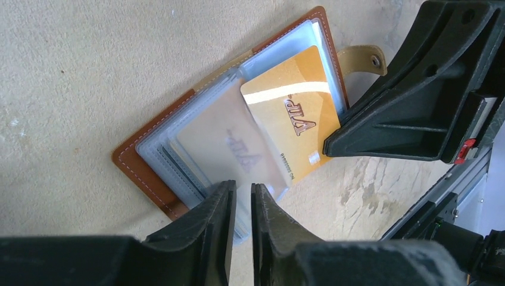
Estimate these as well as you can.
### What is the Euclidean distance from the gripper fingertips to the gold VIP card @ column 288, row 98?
approximately 61 millimetres

